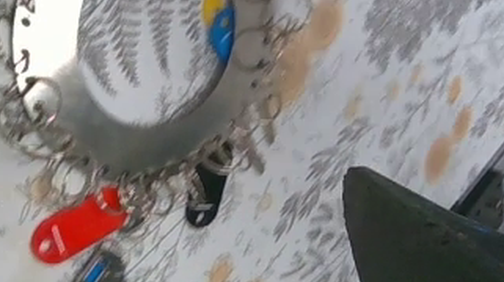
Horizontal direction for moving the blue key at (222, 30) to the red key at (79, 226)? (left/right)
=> left
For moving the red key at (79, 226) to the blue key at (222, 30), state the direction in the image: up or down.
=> up
